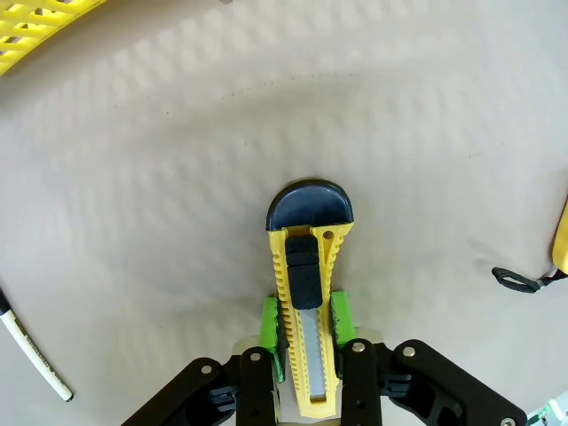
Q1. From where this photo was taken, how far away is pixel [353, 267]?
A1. The camera is 151 mm from pixel [353, 267].

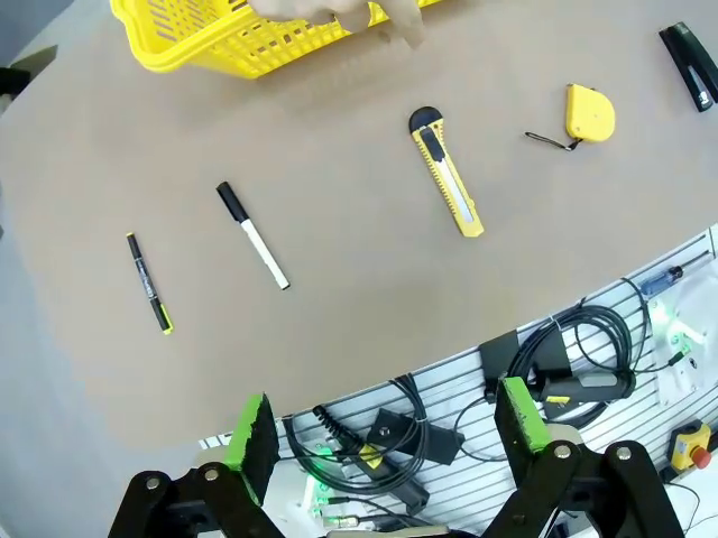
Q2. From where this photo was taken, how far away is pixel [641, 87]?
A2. The camera is 372 mm from pixel [641, 87].

